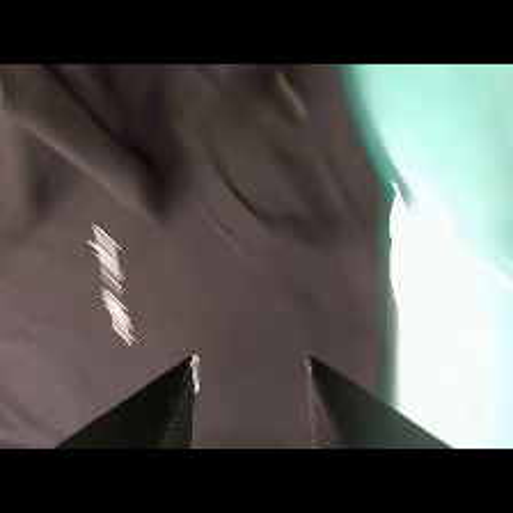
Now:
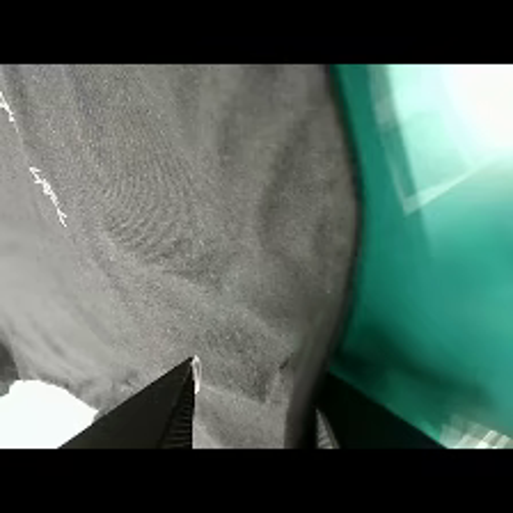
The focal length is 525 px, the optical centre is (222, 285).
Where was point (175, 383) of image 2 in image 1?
on the gripper
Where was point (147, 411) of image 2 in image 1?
on the gripper
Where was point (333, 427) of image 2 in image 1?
on the gripper
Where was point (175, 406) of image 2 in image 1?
on the gripper
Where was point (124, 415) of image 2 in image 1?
on the gripper
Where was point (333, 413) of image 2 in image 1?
on the gripper
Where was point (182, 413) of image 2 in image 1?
on the gripper
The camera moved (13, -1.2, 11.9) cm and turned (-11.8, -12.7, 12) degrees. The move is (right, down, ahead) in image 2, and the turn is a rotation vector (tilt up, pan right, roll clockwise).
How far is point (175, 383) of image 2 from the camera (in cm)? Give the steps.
Match in image 1: it moves with the camera, so can't triangulate
Estimated depth ≈ 14.4 cm
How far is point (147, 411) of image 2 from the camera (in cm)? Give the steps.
Match in image 1: it moves with the camera, so can't triangulate
Estimated depth ≈ 12.5 cm
